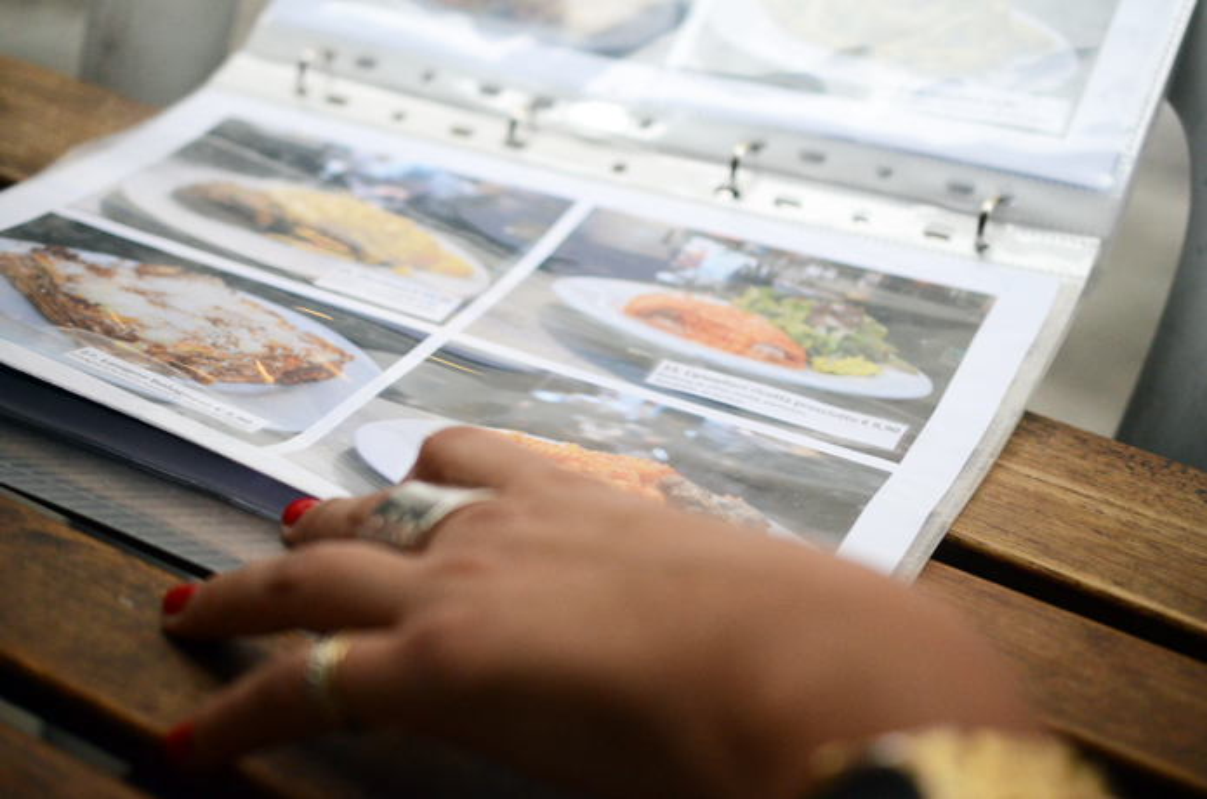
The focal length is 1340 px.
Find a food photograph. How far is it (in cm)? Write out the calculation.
Position in the image: (601, 445)
Endpoints: (289, 455), (872, 492)
Size in the image = √((872 − 289)² + (492 − 455)²) = 584 px
Real size ≈ 14.0 cm
Distance = focal length × real size ÷ size in the image = 1340 × 14.0 ÷ 584 = 32.1 cm
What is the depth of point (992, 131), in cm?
40.5
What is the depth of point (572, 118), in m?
0.443
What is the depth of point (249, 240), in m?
0.386
